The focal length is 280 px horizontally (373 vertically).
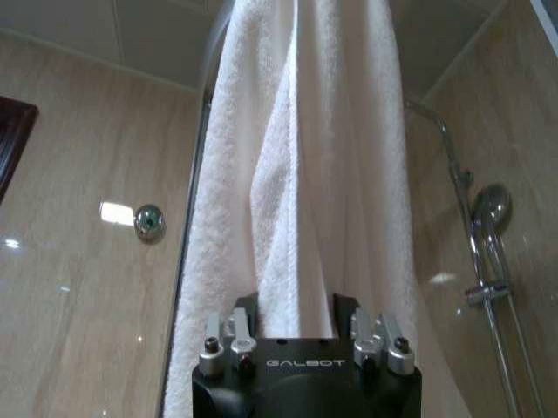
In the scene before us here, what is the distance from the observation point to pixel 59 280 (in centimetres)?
81.3

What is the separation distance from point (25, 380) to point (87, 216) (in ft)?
1.18

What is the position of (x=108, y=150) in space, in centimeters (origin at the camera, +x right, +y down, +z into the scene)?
(-60.3, -16.4, 98.1)

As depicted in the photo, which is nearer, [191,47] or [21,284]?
[21,284]

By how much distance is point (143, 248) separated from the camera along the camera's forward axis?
90.9cm

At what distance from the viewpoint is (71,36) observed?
1014 mm

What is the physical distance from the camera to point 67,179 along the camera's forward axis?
908 mm

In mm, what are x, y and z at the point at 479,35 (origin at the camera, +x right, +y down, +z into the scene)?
(680, -460, 973)

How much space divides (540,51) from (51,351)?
4.867 ft

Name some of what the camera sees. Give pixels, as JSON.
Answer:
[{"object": "towel", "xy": [296, 174]}]

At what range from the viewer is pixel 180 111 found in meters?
1.12

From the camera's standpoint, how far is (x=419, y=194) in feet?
3.73

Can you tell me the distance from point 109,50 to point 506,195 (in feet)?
4.55

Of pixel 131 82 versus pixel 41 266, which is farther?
pixel 131 82

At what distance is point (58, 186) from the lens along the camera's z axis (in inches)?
35.18

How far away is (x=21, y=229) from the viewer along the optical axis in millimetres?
825

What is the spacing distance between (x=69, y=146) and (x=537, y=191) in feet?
4.65

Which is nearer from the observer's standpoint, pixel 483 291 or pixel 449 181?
pixel 483 291
